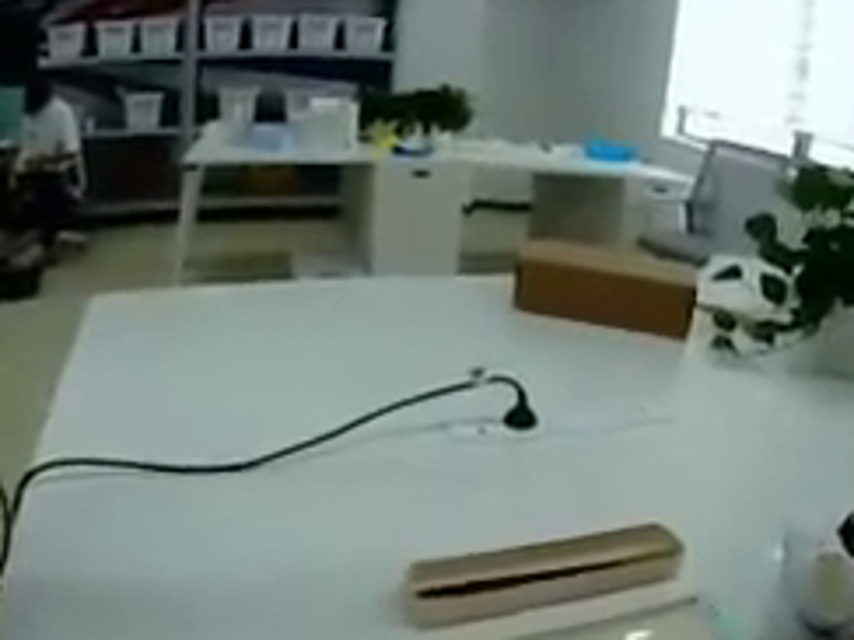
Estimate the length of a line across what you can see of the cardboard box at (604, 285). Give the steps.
Real span ≈ 30.1 cm
Edges: (515, 270), (694, 302)
Span in pixels = √((694 - 515)² + (302 - 270)²) = 182 px
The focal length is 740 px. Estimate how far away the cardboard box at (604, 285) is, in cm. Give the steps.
Depth = focal length · real span / span in pixels = 740 · 30.1 / 182 = 122.4 cm
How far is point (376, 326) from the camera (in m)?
1.102
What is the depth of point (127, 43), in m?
4.857
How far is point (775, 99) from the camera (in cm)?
366.7
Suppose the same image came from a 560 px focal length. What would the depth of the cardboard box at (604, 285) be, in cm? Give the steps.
Depth = focal length · real span / span in pixels = 560 · 30.1 / 182 = 92.6 cm
